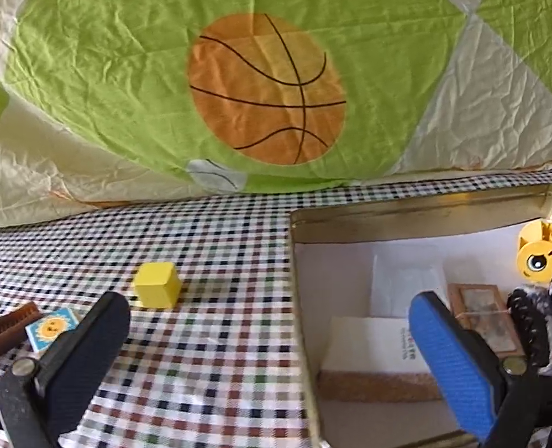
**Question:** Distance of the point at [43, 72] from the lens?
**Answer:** around 0.276 meters

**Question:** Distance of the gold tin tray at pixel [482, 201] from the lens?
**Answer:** around 0.266 meters

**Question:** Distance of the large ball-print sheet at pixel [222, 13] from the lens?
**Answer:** around 0.269 meters

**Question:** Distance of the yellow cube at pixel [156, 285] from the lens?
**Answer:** around 0.237 meters

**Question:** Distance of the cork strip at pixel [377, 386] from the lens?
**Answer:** around 0.150 meters

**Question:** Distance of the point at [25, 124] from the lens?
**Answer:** around 0.319 meters

